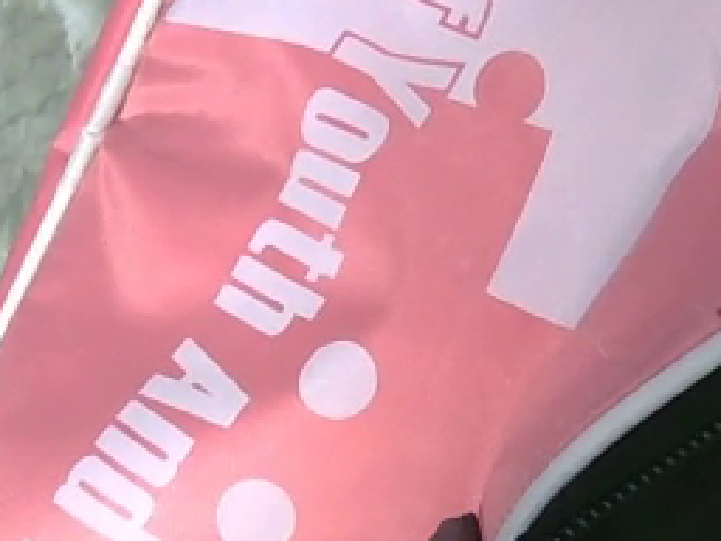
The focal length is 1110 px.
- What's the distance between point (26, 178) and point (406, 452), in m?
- Straight line: 0.097m.
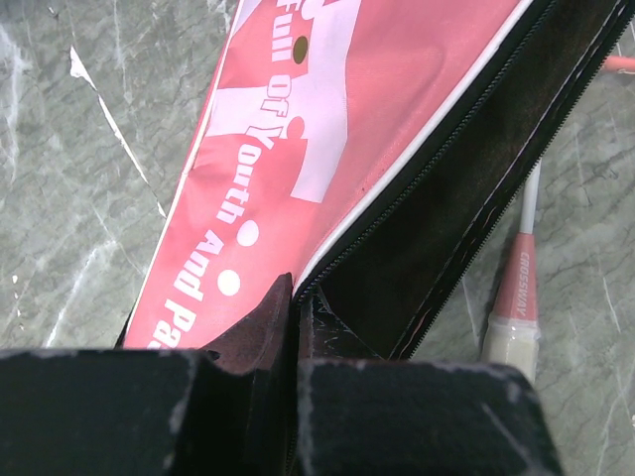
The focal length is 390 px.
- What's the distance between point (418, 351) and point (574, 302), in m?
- Straight line: 0.091m.
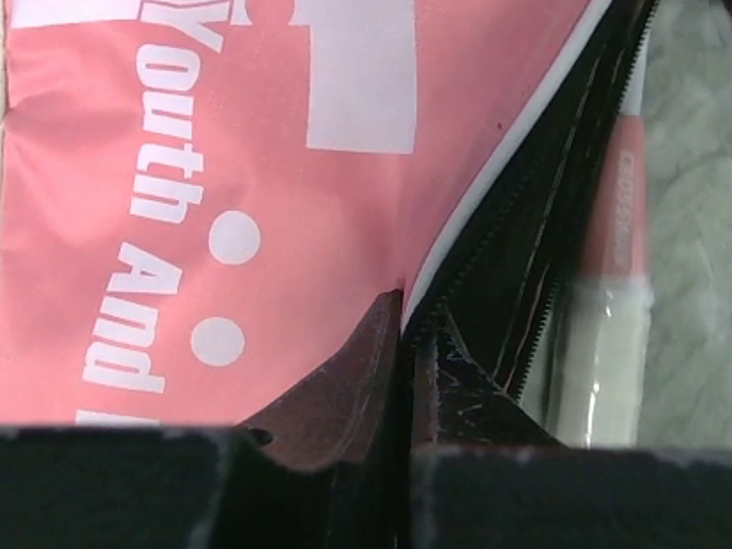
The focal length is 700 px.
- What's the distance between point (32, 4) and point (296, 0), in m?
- Straight line: 0.063m.
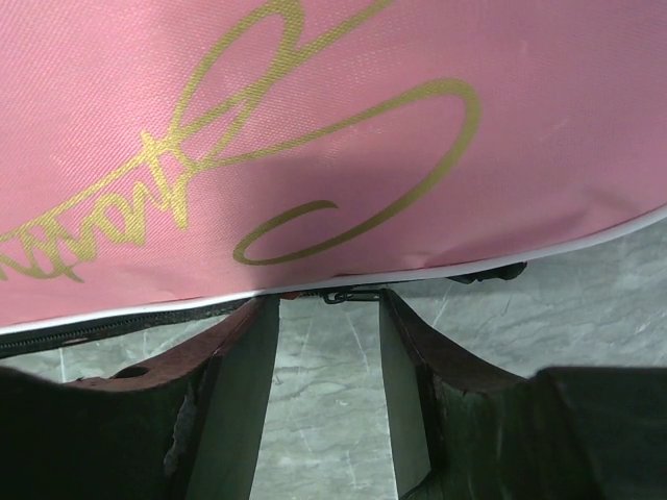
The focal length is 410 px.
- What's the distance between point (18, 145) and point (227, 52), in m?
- Straight line: 0.052m.
